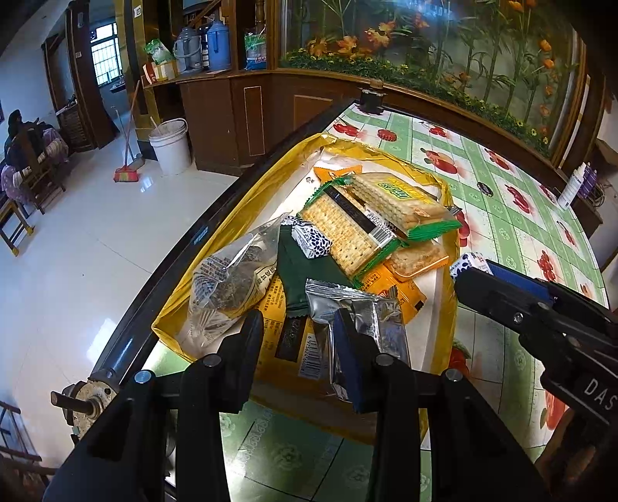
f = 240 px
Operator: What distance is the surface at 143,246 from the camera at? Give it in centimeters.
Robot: I'd say 117.1 cm.
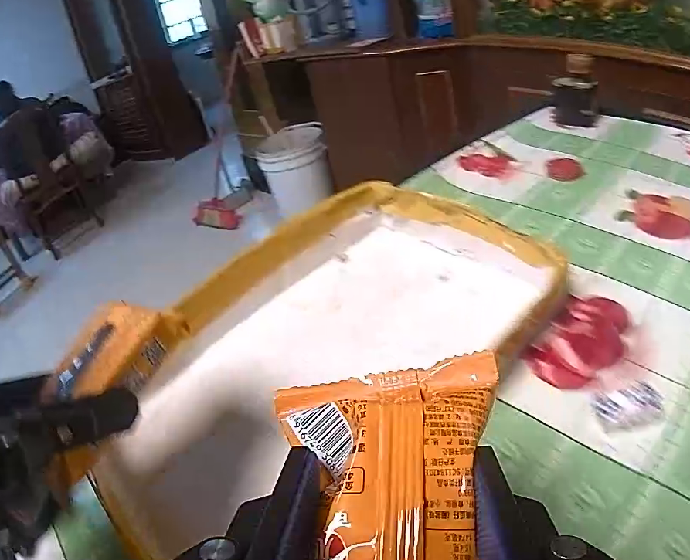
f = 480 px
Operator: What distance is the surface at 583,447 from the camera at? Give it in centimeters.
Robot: I'd say 20.5 cm.
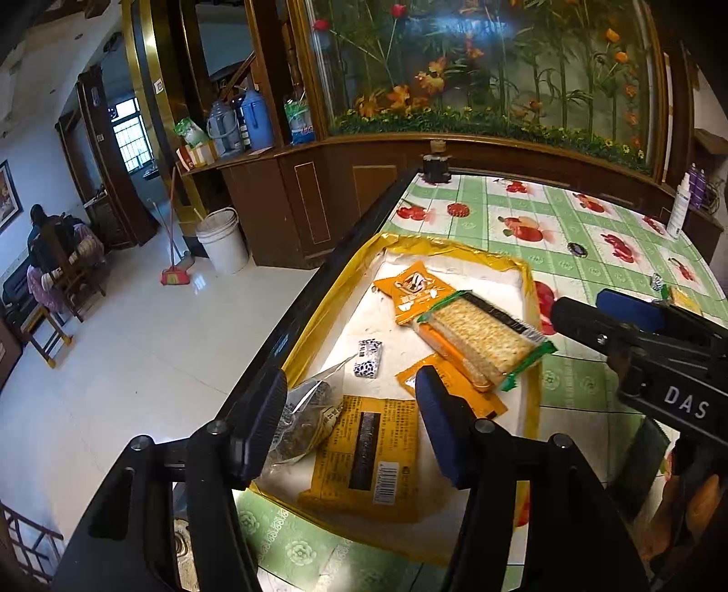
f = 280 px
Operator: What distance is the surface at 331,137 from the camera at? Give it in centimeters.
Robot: I'd say 124.4 cm.
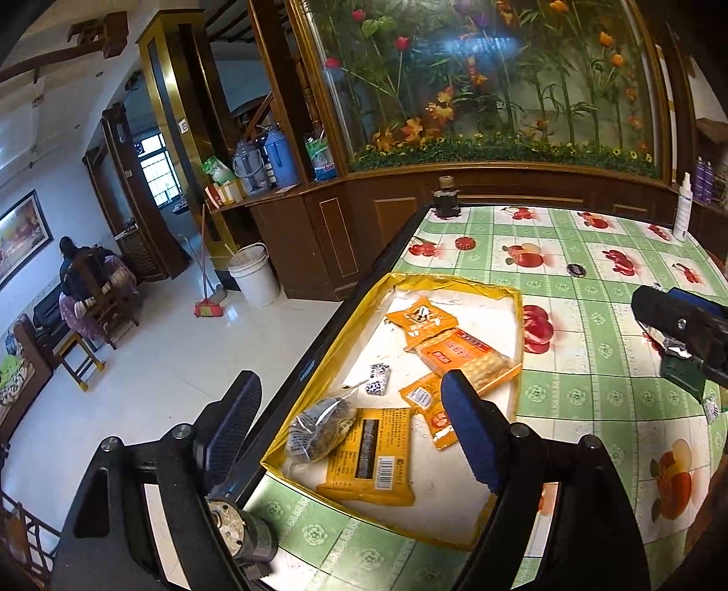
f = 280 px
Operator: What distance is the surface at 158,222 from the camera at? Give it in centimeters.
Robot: I'd say 284.8 cm.
